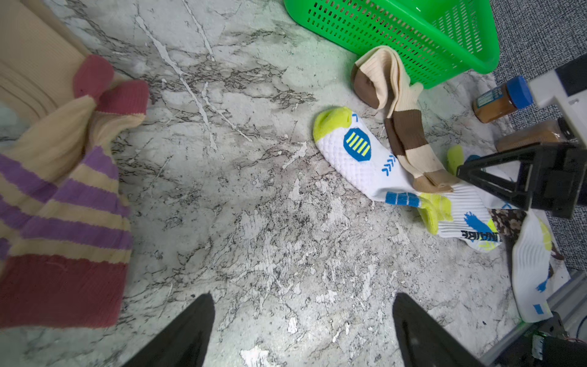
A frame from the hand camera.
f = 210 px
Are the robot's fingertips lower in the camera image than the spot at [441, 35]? Yes.
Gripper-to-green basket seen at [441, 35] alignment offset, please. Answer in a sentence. Correction is 18.0 cm to the right and 13.2 cm up.
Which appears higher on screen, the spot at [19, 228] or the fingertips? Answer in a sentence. The spot at [19, 228] is higher in the picture.
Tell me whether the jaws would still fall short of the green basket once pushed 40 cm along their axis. no
